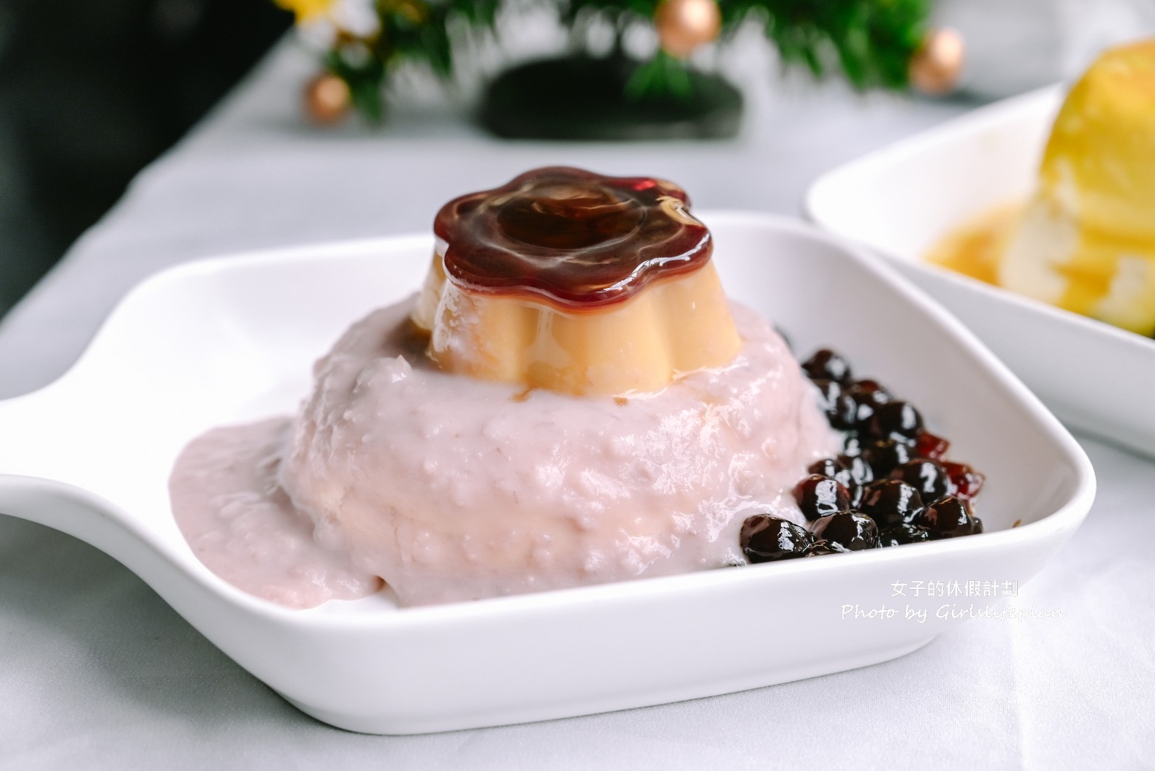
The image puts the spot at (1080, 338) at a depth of 0.340 meters.
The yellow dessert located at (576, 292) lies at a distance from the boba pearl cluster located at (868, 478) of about 0.073 meters.
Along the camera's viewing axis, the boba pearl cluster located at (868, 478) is 0.323 meters out.
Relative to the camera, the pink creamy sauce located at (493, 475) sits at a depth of 0.293 meters.
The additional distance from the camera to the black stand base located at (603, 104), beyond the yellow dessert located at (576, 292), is 0.244 meters.
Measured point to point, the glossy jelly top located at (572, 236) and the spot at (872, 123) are 0.297 meters apart.
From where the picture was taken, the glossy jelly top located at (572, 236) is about 0.314 meters away.
